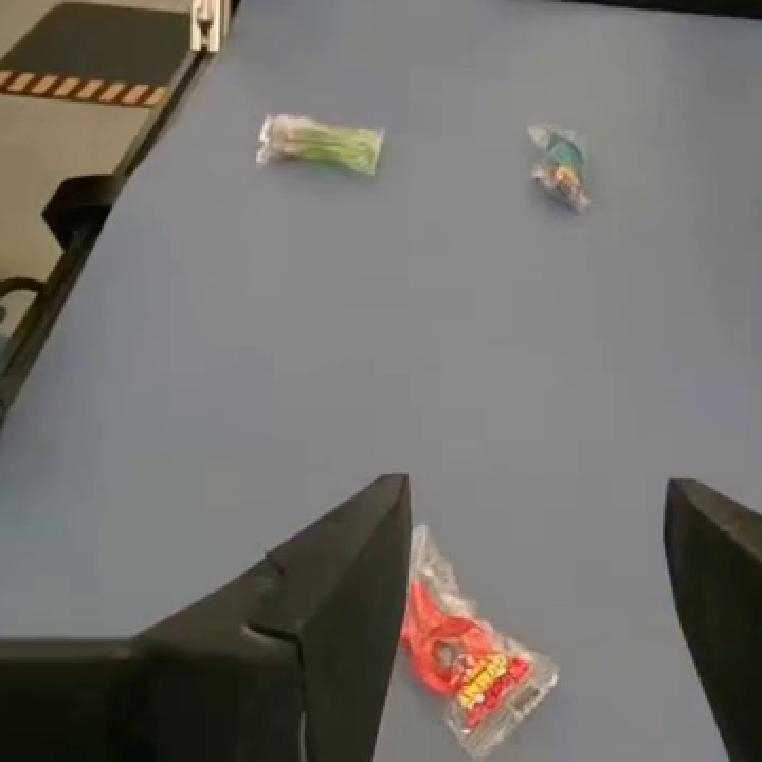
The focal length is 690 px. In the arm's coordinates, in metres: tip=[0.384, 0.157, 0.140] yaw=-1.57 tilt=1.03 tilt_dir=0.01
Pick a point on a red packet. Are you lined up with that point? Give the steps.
Red packet: at (473, 665)
Where the gripper would land if lowered vertically: (522, 710)
Error right in the image ≈ -0.016 m
Error up in the image ≈ 0.013 m
Image right, in the arm's axes = (cos(yaw), sin(yaw)) = (cos(-1.57), sin(-1.57)) = (0.001, -1.000)
Image up, in the arm's axes = (-sin(yaw), cos(yaw)) = (1.000, 0.001)
Move = error right · image right + error up · image up = -0.016 · (0.001, -1.000) + 0.013 · (1.000, 0.001) = (0.013, 0.016) m
Target = tip + move = (0.384, 0.157) + (0.013, 0.016) = (0.397, 0.173) m
Length of the move = √(0.013² + 0.016²) = 0.021 m
Lined up (within 0.02 m)? 0.021 ≥ 0.02, so no
